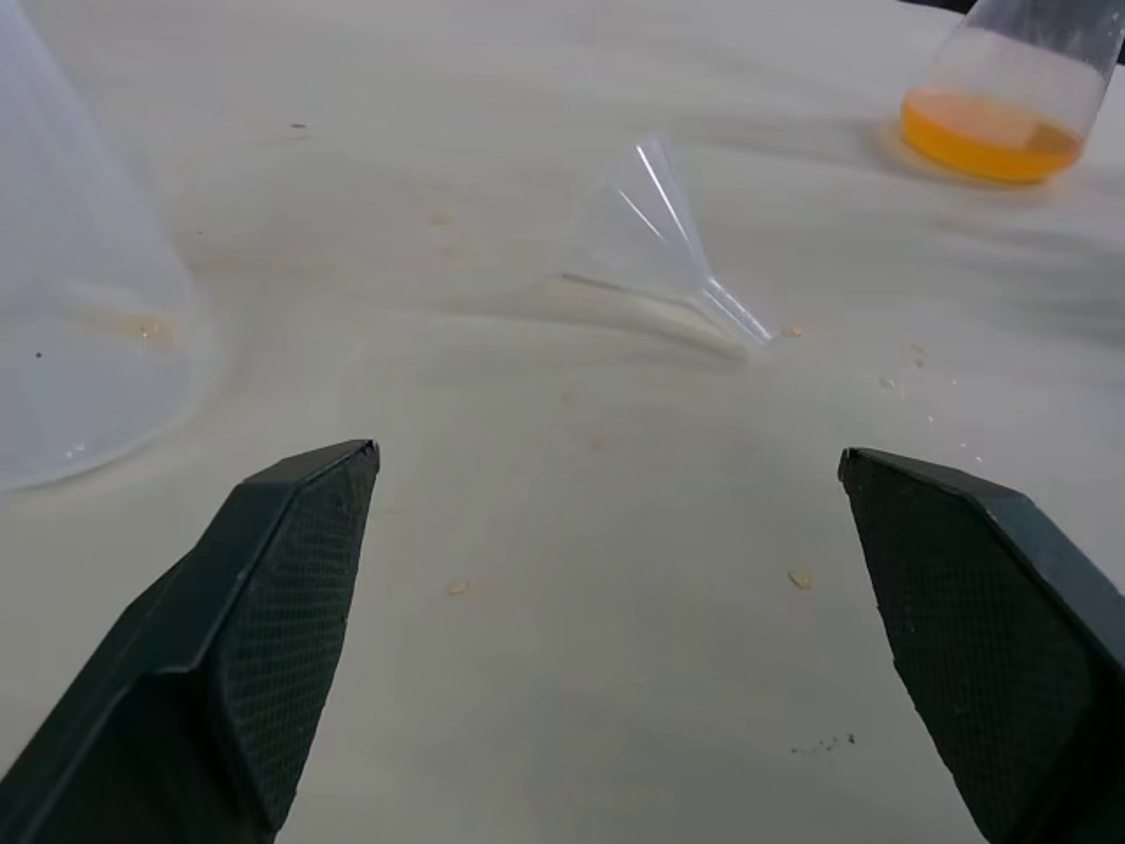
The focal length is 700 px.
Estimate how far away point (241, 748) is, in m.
0.060
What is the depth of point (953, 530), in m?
0.075
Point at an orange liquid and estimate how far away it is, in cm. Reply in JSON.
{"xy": [978, 136], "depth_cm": 33.0}
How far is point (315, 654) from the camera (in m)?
0.076
